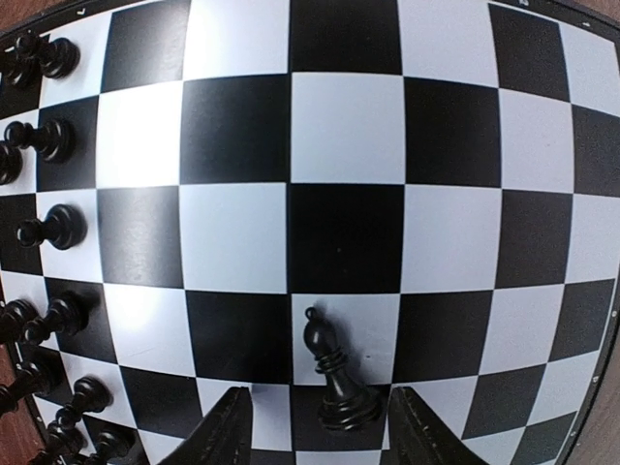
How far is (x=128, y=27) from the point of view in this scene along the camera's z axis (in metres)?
0.083

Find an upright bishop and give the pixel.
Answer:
(335, 374)

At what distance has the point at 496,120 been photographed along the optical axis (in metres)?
0.086

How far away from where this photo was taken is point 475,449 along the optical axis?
0.102 meters

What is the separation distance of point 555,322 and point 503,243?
0.041 metres

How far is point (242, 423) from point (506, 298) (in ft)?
0.299

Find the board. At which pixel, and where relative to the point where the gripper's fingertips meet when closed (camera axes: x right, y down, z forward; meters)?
(350,125), offset (0.008, -0.083, -0.005)

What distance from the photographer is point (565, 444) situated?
0.103 m

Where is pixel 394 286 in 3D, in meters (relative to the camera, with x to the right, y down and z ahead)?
(0.023, 0.016, 0.093)

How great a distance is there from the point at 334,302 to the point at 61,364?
0.380 feet

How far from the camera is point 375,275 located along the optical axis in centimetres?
9.2

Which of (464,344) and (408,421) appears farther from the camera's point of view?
(464,344)

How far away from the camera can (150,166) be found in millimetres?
89

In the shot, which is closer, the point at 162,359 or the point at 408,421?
the point at 408,421

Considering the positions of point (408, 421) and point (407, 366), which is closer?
point (408, 421)

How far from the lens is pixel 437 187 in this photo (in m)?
0.089

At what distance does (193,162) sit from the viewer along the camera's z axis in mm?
89

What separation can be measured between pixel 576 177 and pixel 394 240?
0.232 feet

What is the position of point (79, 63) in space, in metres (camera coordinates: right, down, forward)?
(-0.082, -0.058, 0.085)
